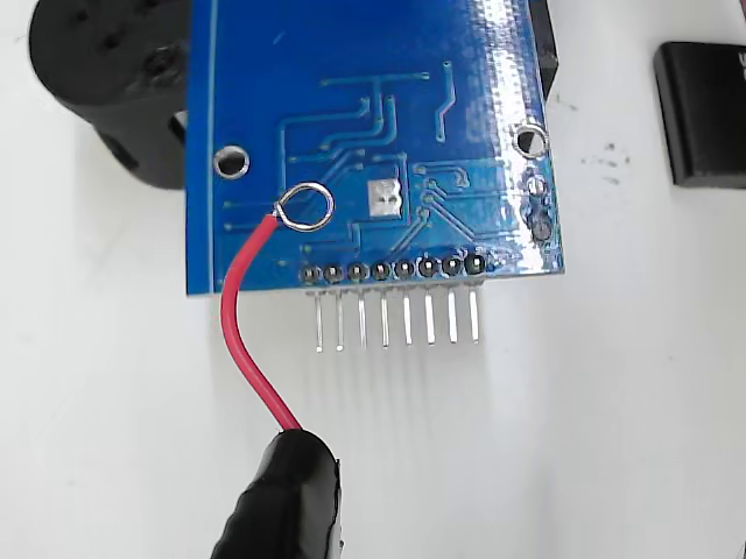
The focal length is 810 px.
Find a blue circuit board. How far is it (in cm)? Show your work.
Pixel: (350, 71)
Edge pixels: (185, 175), (553, 175)
Size in pixels = 553 - 185 = 368 px
Actual size: about 8.7 cm
Depth = focal length * actual size / size in pixels = 810 * 8.7 / 368 = 19.1 cm
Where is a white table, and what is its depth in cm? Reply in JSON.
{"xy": [584, 441], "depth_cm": 24.8}
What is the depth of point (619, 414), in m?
0.249
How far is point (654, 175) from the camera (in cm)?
26.4
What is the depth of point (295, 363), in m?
0.257
